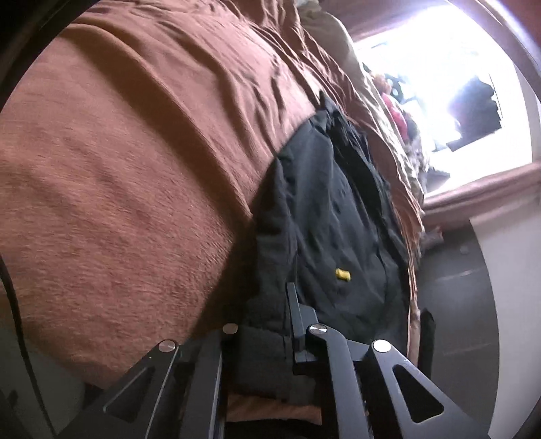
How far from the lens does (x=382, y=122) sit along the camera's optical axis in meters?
0.882

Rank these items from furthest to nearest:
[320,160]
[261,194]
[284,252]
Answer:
[320,160], [261,194], [284,252]

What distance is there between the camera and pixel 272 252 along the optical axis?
0.122 m

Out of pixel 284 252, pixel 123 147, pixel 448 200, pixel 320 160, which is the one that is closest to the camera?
pixel 123 147

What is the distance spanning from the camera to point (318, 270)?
15.1cm

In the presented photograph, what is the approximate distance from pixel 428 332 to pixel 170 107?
2.865 ft

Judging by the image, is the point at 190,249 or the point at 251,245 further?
the point at 251,245

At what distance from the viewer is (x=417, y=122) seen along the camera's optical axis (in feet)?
4.522

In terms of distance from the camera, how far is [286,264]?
119mm

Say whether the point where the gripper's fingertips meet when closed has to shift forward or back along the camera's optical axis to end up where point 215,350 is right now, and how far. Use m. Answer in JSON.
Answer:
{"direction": "back", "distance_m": 0.067}

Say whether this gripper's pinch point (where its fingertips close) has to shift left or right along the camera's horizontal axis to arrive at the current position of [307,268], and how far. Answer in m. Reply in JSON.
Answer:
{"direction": "right", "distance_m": 0.025}

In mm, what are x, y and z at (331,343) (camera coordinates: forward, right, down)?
(64, 21, 39)

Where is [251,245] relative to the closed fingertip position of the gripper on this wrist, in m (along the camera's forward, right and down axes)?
(0.005, -0.013, -0.027)

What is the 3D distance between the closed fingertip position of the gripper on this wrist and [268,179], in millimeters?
90

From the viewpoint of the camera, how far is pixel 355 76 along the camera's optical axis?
2.521ft

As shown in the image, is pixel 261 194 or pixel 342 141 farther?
pixel 342 141

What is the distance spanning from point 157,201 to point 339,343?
10.3cm

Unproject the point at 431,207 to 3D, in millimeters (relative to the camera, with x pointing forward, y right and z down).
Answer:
(1482, 1450, -232)

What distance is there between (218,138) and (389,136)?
1126 millimetres

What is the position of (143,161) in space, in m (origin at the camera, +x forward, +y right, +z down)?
(0.089, -0.068, -0.038)

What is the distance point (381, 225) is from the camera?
1.175 feet

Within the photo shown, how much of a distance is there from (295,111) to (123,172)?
0.284 m

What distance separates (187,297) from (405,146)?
76.37 inches

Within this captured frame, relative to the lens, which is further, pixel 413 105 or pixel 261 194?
pixel 413 105

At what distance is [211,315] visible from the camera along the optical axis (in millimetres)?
100

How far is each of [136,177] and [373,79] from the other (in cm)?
201.3

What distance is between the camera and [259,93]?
0.669 feet
